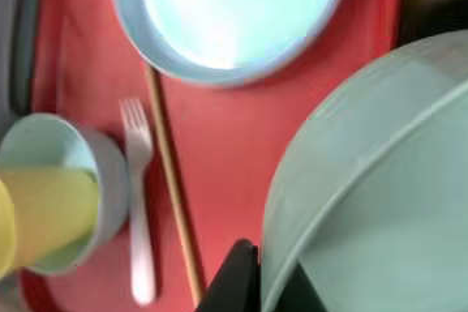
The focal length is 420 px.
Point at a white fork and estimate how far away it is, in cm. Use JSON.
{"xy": [138, 135], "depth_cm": 33.4}
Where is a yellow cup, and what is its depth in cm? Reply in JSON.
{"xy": [22, 209], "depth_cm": 27.4}
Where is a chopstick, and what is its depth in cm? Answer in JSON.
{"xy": [155, 93], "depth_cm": 32.8}
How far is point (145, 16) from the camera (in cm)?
33.0
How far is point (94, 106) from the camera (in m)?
0.36
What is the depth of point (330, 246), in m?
0.13
